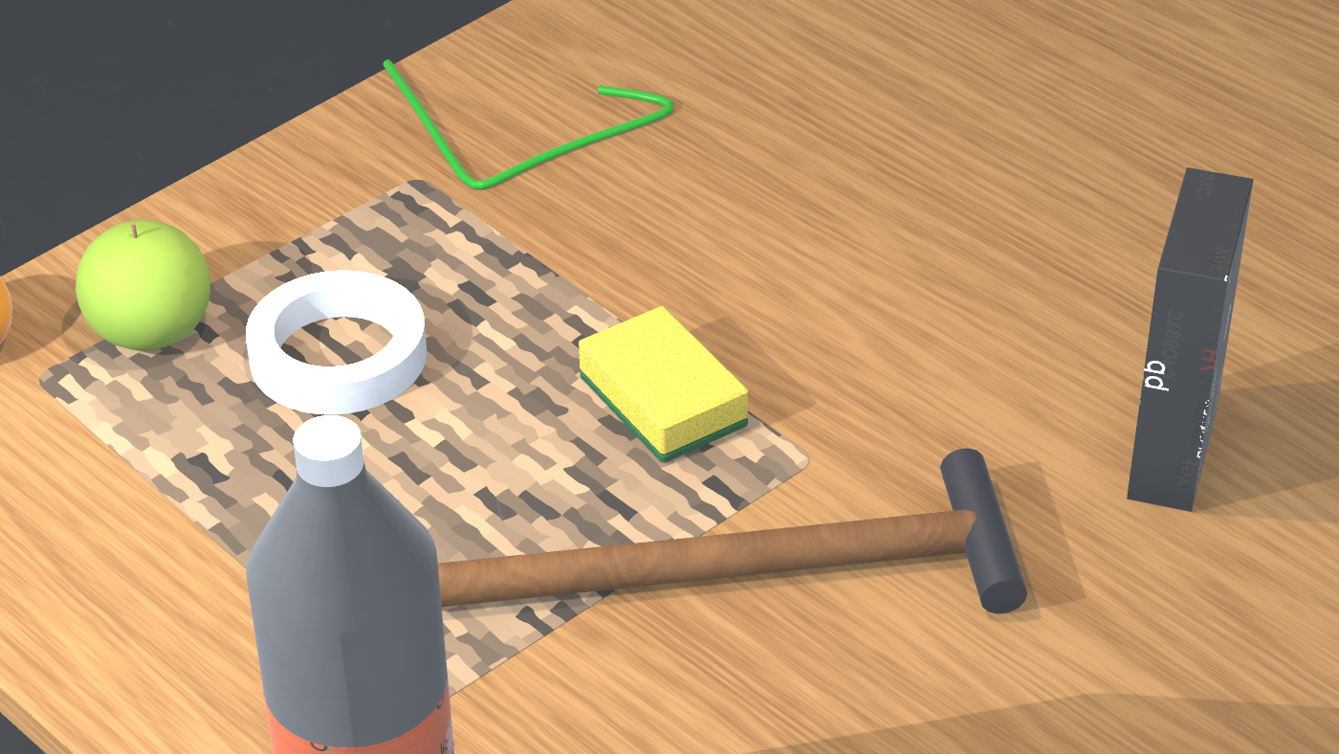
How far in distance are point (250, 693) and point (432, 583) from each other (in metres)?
0.30

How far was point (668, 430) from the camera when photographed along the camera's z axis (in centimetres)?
168.4

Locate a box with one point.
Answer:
(1188, 338)

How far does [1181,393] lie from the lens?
1.61m

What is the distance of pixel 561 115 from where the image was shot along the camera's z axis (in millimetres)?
1969

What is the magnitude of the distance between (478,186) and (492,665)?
0.43 m

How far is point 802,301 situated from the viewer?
5.954 ft

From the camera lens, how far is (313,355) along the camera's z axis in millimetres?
1778

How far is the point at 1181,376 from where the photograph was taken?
5.259ft

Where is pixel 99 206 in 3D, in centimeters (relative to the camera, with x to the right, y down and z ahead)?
(-59.9, -17.9, 298.6)

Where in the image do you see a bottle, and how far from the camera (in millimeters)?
(348, 610), 1276 millimeters

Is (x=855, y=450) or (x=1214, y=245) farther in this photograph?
(x=855, y=450)

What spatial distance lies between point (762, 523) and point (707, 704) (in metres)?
0.15

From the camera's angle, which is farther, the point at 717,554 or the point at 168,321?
the point at 168,321

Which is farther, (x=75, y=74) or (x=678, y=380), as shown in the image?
(x=75, y=74)

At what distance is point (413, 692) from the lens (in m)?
1.32

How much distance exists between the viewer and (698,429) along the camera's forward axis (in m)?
1.70

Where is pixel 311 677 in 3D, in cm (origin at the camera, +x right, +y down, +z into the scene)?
(-16.4, 13.8, 130.0)

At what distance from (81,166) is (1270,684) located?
1.80m
